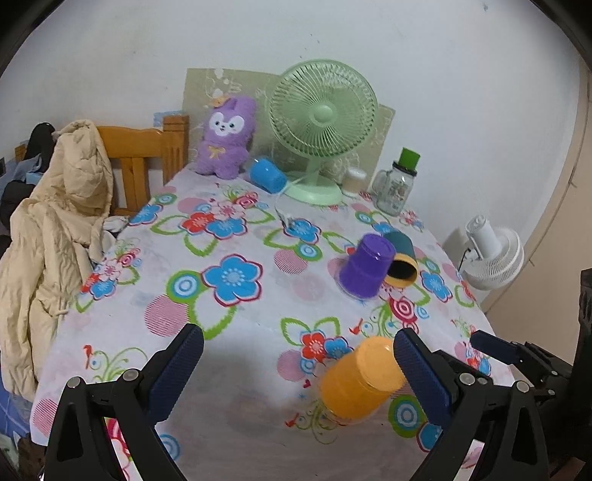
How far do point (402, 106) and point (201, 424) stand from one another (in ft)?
2.648

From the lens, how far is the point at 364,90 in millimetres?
372

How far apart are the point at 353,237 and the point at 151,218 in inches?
15.54

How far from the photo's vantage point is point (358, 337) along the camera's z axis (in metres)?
0.270

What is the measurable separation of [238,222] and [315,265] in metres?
0.164

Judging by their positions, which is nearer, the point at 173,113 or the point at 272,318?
the point at 272,318

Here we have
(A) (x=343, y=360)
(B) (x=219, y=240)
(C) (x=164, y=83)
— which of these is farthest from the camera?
(C) (x=164, y=83)

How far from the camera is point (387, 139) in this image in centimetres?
62.5

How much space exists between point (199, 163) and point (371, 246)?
474mm

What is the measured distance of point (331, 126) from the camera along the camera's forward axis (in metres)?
0.406

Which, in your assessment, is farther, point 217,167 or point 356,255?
point 217,167

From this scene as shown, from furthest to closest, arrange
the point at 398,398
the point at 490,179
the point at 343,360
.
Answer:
the point at 490,179, the point at 398,398, the point at 343,360

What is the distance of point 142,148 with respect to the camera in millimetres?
542

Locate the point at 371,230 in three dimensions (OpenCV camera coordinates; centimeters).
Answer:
(17.1, -2.3, 51.0)

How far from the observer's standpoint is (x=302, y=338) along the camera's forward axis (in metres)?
0.255

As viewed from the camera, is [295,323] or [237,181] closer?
[295,323]

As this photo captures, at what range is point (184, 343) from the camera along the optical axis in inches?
3.43

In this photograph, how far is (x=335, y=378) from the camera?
17.8cm

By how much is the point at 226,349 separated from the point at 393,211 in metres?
0.548

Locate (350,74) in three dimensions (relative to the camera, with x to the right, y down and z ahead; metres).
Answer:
(0.101, -0.318, 0.355)

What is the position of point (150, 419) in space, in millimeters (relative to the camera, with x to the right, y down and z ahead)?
(-50, 59, 49)

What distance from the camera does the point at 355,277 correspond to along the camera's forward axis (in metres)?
0.314

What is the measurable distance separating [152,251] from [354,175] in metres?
0.522
